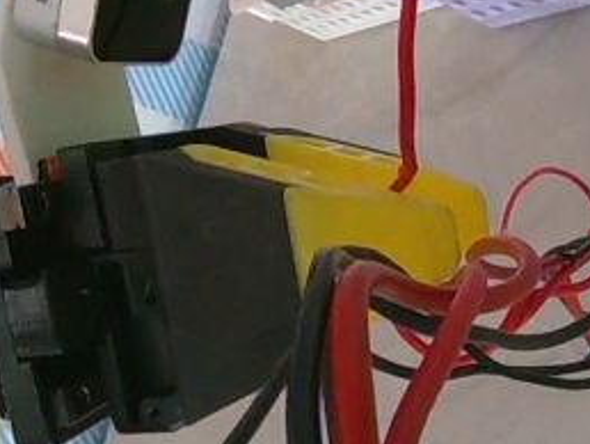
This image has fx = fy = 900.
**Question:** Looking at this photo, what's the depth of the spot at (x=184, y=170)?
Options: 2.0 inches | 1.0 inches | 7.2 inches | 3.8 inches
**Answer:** 7.2 inches

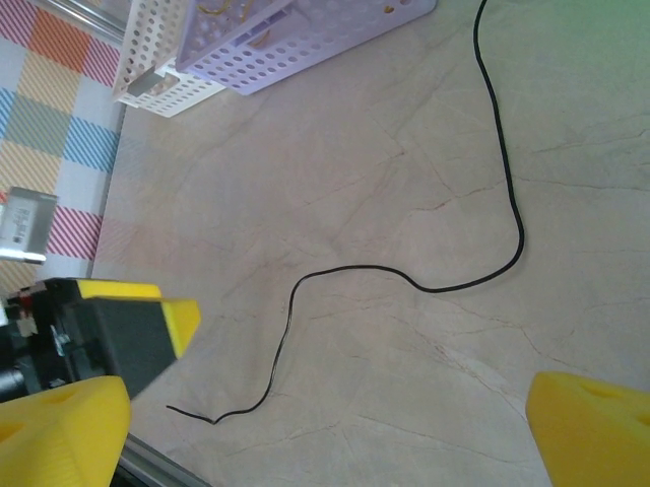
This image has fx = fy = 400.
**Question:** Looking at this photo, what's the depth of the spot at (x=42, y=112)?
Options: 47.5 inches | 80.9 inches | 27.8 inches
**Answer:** 27.8 inches

